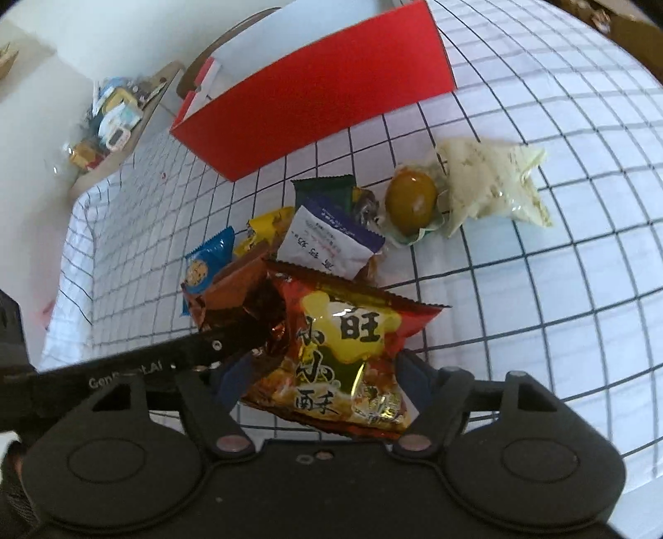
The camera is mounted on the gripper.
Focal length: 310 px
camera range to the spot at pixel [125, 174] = 25.2 inches
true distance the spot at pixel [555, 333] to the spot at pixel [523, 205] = 3.2 inches
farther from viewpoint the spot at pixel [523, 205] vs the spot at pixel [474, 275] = the spot at pixel [474, 275]
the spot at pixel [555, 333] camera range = 5.8 inches
